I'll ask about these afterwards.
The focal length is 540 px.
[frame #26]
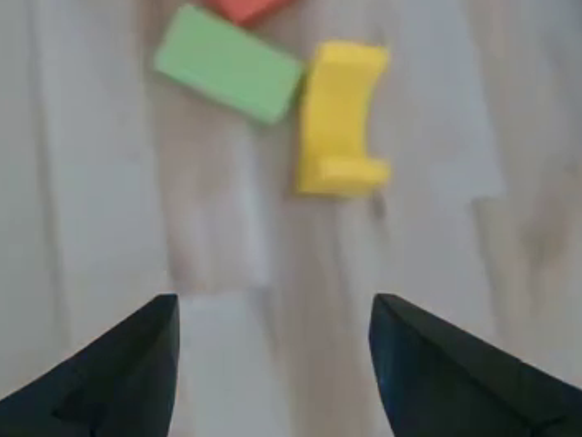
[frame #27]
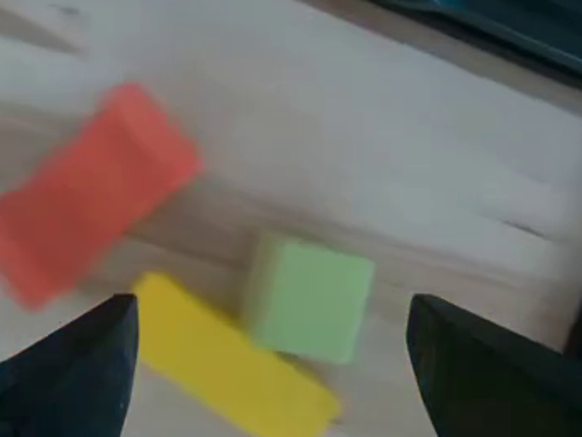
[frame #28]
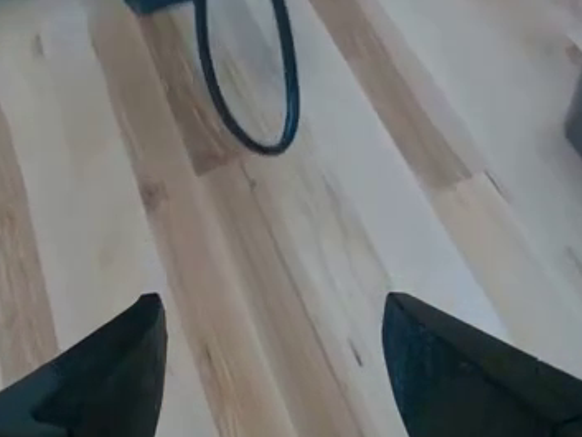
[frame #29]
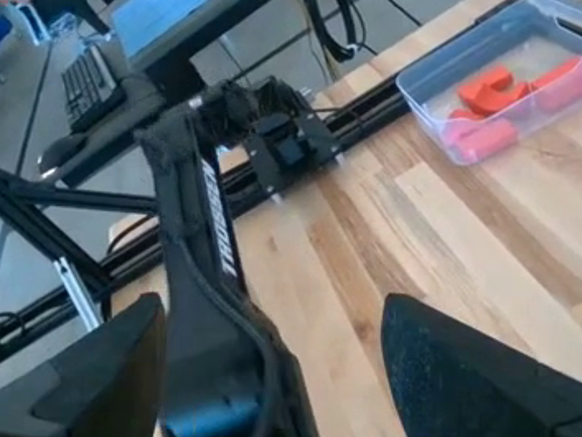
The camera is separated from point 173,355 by 29.9 cm.
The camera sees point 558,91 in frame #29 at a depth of 64.1 cm.
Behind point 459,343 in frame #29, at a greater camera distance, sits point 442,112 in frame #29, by 65.9 cm.
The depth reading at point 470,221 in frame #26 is 27.7 cm.
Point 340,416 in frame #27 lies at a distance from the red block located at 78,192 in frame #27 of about 11.3 cm.
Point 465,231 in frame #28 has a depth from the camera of 33.7 cm.
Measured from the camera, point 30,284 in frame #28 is 36.9 cm away.
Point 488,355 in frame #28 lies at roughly 8.0 cm from the camera.
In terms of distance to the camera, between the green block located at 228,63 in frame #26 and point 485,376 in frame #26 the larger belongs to the green block located at 228,63 in frame #26.
